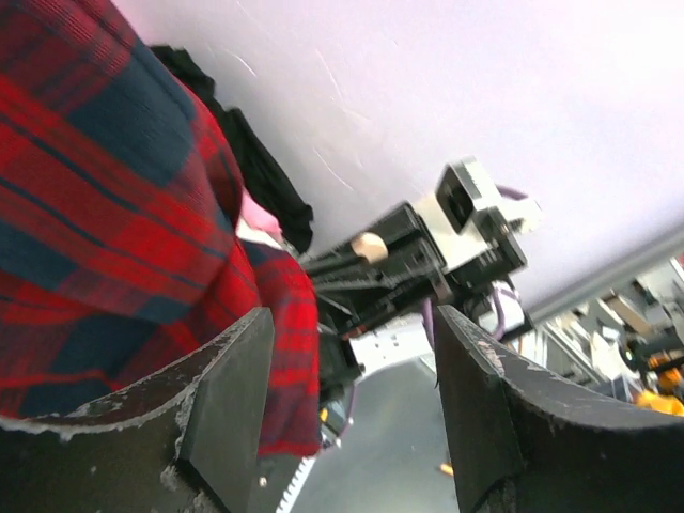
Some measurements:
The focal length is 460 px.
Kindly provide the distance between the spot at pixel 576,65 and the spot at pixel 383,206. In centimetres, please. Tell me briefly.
Close to 36.3 centimetres.
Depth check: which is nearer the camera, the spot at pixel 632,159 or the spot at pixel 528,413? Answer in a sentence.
The spot at pixel 528,413 sits closer.
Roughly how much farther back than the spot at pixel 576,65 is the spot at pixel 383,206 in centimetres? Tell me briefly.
22.4 centimetres.
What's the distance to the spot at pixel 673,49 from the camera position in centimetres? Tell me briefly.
Depth: 54.3 centimetres.
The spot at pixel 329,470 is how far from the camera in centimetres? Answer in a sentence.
That's 65.4 centimetres.
